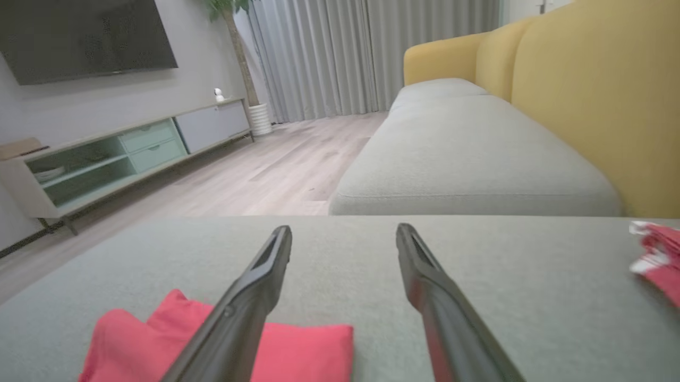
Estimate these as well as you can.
From the camera's point of view, which is nearer: the point at <64, 258> or the point at <152, 64>? point at <64, 258>
Is the distance from the camera to the point at <435, 18> smaller than the distance from the camera to the point at <353, 70>? Yep.
What's the distance from my viewpoint to the point at <95, 127>, in meters? Leave out the unit. 1.87
Is it the case that the point at <211, 28> is closer to the camera than the point at <96, 36>? Nope.
How far apart are the point at <152, 64> and the point at <435, 18> in real space, point to point, in meters? Leave out the unit. 2.92
